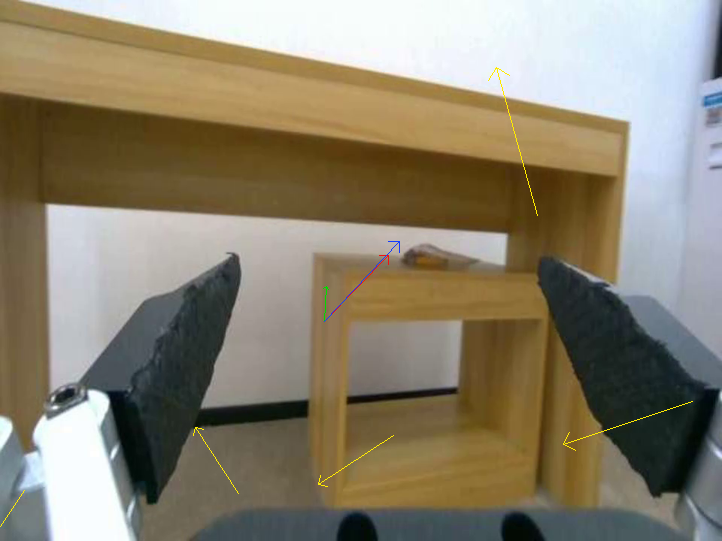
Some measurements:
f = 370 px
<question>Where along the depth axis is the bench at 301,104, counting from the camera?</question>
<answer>66.1 centimeters</answer>
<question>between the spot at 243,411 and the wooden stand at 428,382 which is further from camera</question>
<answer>the wooden stand at 428,382</answer>
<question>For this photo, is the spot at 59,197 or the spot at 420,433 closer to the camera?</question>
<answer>the spot at 59,197</answer>
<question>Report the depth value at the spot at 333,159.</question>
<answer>104.3 centimeters</answer>
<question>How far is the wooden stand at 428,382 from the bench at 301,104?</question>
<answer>113.6 centimeters</answer>
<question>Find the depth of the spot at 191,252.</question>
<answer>124.0 centimeters</answer>
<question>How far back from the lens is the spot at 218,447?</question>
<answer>119.8 centimeters</answer>
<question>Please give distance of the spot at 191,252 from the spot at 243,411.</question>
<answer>46.9 centimeters</answer>
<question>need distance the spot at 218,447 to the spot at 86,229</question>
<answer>66.4 centimeters</answer>
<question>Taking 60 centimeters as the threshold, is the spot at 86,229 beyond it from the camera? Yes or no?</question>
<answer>yes</answer>
